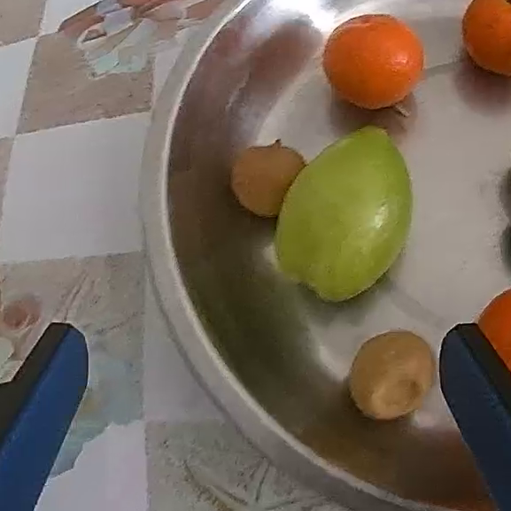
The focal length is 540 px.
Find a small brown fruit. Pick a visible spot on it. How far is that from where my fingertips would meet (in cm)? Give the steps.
Where the fingertips would meet: pixel (264, 336), depth ≈ 12.9 cm
Small brown fruit: pixel (265, 179), depth ≈ 17.6 cm
Ahead = object depth - fingertip depth = 17.6 - 12.9 = 4.7 cm
Right of the fingertips ≈ 0.1 cm
Down from the fingertips ≈ -3.9 cm
Distance = sqrt(ahead^2 + right^2 + down^2) = sqrt(4.7^2 + 0.1^2 + (-3.9)^2) = 6.1 cm
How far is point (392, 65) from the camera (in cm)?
18.1
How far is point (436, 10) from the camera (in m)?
0.22
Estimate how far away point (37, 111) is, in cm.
23.2
